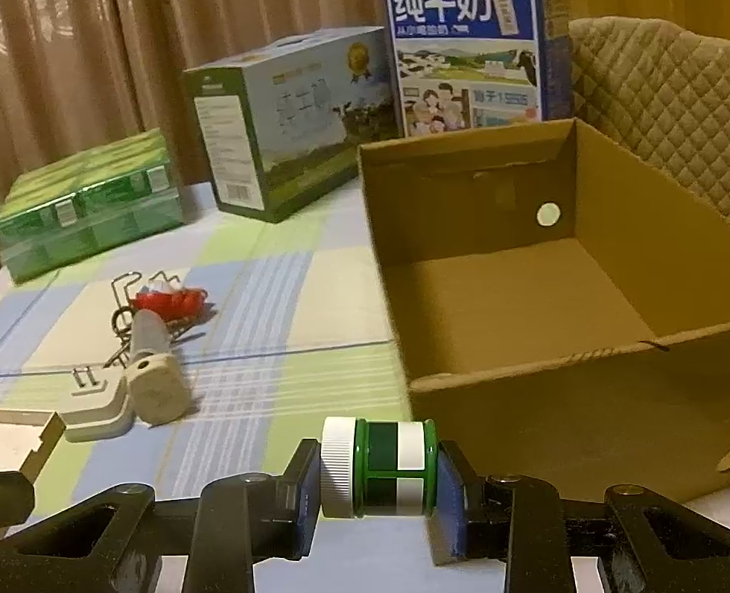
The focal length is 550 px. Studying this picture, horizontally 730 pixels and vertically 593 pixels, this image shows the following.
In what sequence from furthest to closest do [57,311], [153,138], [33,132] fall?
[33,132], [153,138], [57,311]

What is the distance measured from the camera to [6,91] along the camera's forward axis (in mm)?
1494

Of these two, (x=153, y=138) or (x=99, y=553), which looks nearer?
(x=99, y=553)

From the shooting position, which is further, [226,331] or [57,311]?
[57,311]

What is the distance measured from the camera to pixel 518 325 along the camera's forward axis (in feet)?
1.46

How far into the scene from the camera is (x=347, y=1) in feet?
4.66

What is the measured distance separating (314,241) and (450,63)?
295 mm

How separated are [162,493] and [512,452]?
244 mm

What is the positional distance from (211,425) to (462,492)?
0.33 metres

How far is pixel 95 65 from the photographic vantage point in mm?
1504

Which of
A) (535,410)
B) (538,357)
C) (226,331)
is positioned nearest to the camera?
(535,410)

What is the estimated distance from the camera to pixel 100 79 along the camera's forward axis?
1531 millimetres

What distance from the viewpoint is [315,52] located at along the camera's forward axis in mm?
660

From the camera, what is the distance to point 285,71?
0.63 metres

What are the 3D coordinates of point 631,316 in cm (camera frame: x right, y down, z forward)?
(22.2, 1.5, 43.0)

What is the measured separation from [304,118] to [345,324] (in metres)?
0.32

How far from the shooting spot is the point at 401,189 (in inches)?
20.08

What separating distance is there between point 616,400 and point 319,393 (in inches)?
9.59

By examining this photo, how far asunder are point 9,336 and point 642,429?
0.64 meters

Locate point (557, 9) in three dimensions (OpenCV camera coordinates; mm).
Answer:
(232, -355, 590)

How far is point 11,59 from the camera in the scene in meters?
1.44

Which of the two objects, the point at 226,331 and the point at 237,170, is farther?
the point at 237,170

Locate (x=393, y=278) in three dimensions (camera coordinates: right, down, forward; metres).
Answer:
(0.027, -0.017, 0.532)
